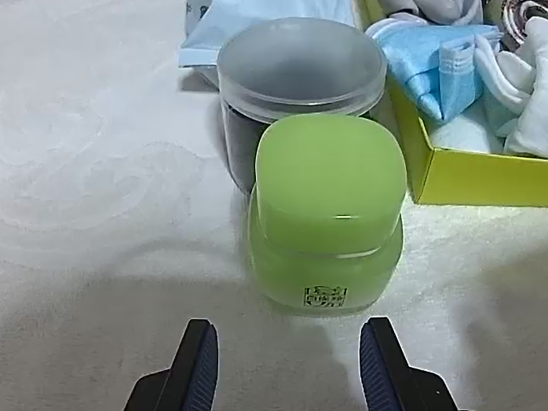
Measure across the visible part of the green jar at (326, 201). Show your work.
Actual span ≈ 7.2 cm
Edges: (320, 314), (331, 112)
Span in pixels = √((331 - 320)² + (314 - 112)²) = 202 px
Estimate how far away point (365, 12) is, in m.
0.341
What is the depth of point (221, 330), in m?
0.178
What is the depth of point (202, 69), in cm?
24.8
